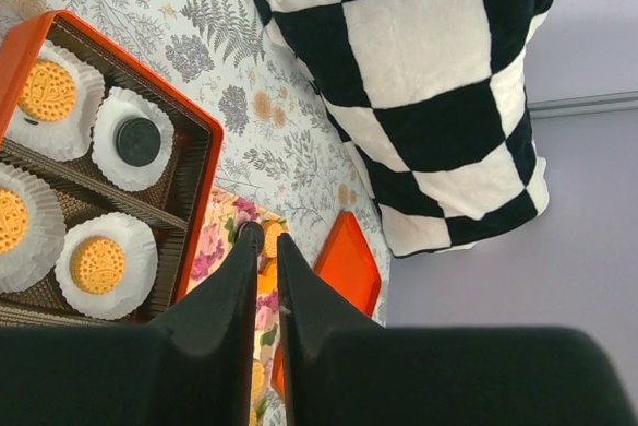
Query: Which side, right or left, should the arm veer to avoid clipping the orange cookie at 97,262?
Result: right
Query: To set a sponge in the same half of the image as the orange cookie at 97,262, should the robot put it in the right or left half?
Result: left
